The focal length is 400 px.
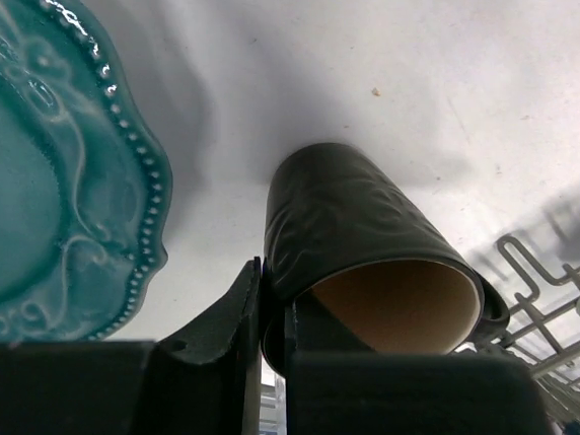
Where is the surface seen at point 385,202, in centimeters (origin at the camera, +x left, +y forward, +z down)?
(-3.2, 13.2, -0.5)

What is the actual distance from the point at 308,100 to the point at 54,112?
0.089m

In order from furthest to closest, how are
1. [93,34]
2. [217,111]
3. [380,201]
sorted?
[217,111] → [380,201] → [93,34]

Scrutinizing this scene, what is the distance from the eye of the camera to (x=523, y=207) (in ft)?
0.771

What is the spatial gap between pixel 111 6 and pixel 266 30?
0.049 m

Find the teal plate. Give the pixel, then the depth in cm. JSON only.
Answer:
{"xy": [43, 180], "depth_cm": 13.2}

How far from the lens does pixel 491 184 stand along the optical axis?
0.215 m

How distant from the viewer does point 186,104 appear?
14.9 centimetres

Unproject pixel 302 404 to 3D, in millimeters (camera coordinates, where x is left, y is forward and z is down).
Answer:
(-1, 30, 14)

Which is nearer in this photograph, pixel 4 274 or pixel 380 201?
pixel 380 201

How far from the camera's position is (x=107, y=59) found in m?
0.099

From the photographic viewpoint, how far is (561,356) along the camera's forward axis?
19.3cm

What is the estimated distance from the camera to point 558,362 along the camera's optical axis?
0.192 m

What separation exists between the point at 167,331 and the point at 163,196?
0.148 meters

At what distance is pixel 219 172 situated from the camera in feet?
0.568

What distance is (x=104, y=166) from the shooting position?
12.1cm

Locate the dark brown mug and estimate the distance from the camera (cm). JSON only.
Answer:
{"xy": [367, 241], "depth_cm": 11.1}

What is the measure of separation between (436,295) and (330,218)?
0.172ft

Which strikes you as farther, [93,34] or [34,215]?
[34,215]
